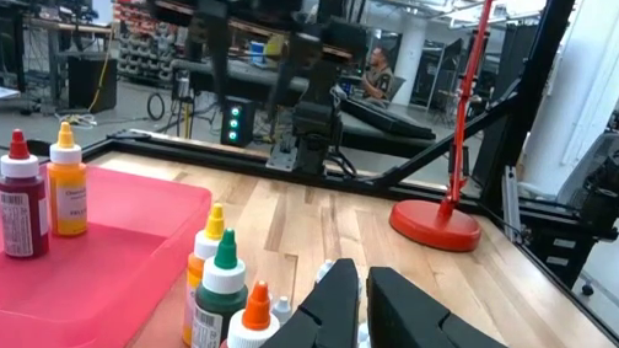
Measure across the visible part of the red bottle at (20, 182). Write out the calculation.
True size ≈ 12.6 cm
Edges: (15, 129), (28, 258)
Size in the image = √((28 − 15)² + (258 − 129)²) = 130 px
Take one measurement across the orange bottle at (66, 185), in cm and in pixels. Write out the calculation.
True size ≈ 12.5 cm
Edges: (65, 122), (67, 236)
Size in the image = √((67 − 65)² + (236 − 122)²) = 114 px
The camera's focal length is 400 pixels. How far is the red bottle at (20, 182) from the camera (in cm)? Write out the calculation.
Distance = focal length × true size ÷ size in the image = 400 × 12.6 ÷ 130 = 38.8 cm
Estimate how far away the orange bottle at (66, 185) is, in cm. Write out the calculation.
Distance = focal length × true size ÷ size in the image = 400 × 12.5 ÷ 114 = 43.9 cm
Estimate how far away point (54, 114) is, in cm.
345.9
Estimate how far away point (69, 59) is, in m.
3.431
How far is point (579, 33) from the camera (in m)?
3.257
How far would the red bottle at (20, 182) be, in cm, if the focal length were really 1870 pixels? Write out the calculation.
Distance = focal length × true size ÷ size in the image = 1870 × 12.6 ÷ 130 = 181.2 cm
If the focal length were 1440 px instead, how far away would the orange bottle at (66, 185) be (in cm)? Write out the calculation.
Distance = focal length × true size ÷ size in the image = 1440 × 12.5 ÷ 114 = 157.9 cm
